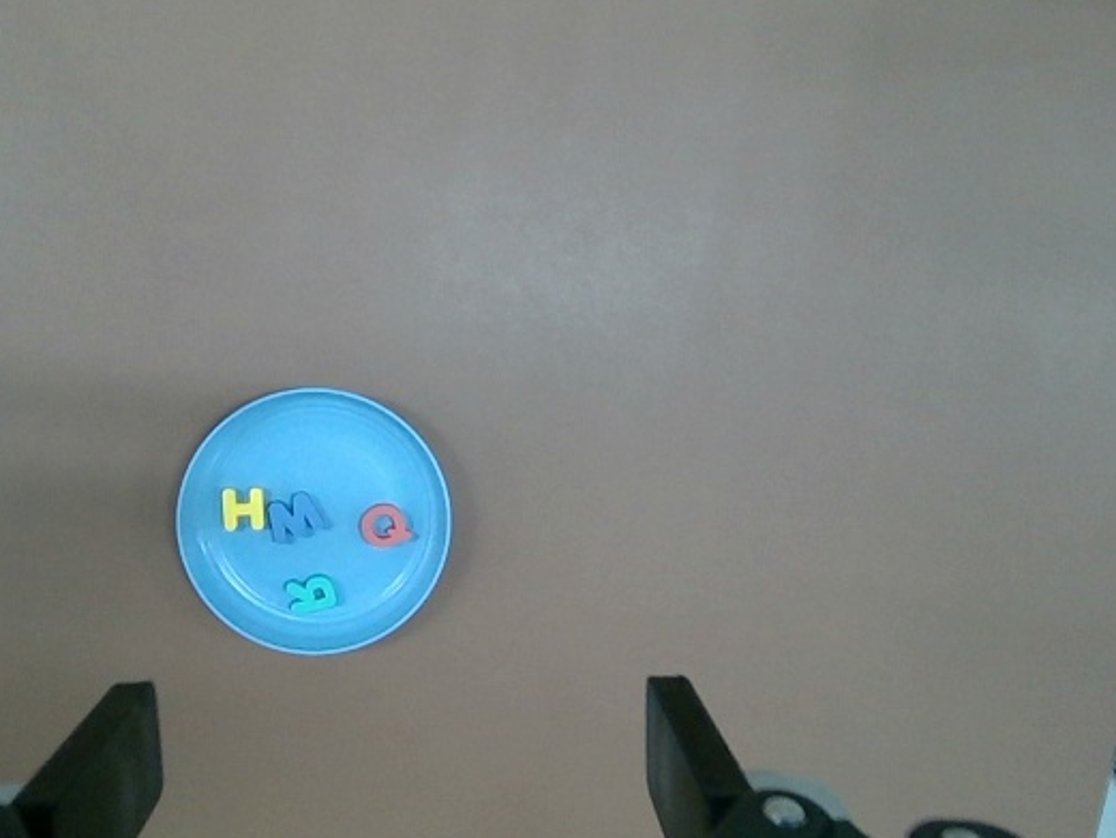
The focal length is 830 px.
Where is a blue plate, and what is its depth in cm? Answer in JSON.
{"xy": [313, 500], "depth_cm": 61.6}
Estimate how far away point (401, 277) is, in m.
0.613
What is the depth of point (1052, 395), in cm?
65.1
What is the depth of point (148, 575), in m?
0.620
